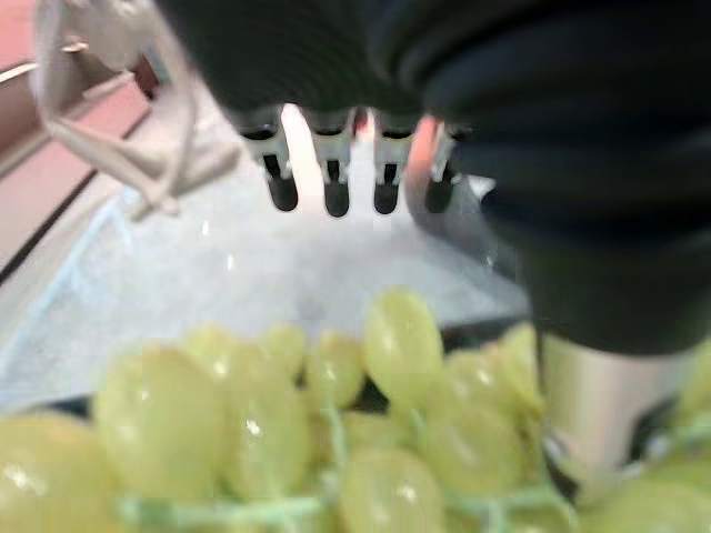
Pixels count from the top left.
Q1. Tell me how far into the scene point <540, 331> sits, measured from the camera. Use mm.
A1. Roughly 64 mm

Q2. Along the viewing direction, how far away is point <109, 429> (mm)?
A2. Roughly 68 mm

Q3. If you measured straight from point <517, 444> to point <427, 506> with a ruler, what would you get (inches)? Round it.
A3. Roughly 1 in

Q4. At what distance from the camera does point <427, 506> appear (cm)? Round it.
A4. Roughly 7 cm

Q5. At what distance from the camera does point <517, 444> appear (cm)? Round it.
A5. Roughly 8 cm

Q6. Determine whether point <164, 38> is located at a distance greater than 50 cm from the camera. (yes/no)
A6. No

